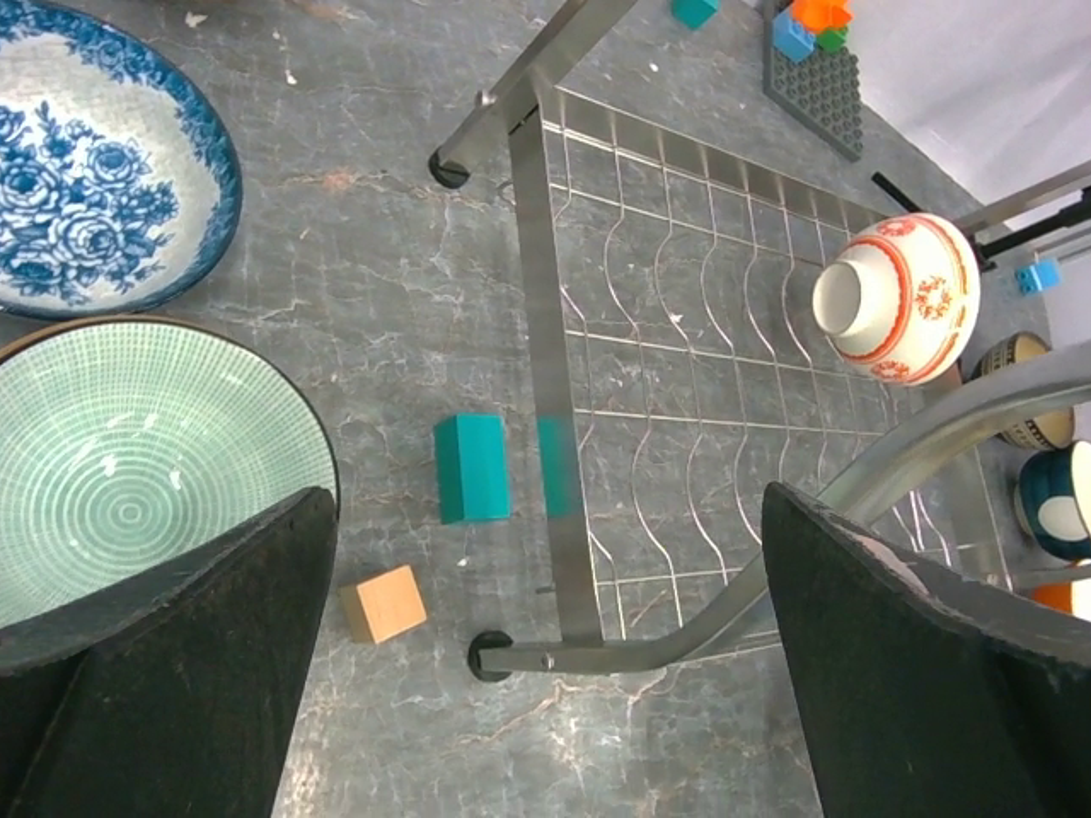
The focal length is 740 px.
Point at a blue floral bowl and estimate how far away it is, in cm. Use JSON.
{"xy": [24, 154], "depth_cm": 27.8}
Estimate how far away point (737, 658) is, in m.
0.443
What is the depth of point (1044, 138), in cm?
79.0
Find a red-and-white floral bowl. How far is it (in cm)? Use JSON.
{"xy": [899, 299], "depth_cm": 44.8}
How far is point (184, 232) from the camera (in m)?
0.291
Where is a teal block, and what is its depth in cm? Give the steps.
Location: (471, 466)
Opposite edges: (467, 412), (476, 521)
Apparent size = sqrt((476 - 467)^2 + (521 - 412)^2) = 109 px
True size ≈ 5.1 cm
Distance from the camera = focal length * true size / apparent size = 740 * 5.1 / 109 = 34.6 cm
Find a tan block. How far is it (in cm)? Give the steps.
Location: (382, 602)
Opposite edges: (348, 620), (420, 594)
Apparent size = sqrt((420 - 348)^2 + (620 - 594)^2) = 77 px
True size ≈ 3.1 cm
Distance from the camera = focal length * true size / apparent size = 740 * 3.1 / 77 = 29.8 cm
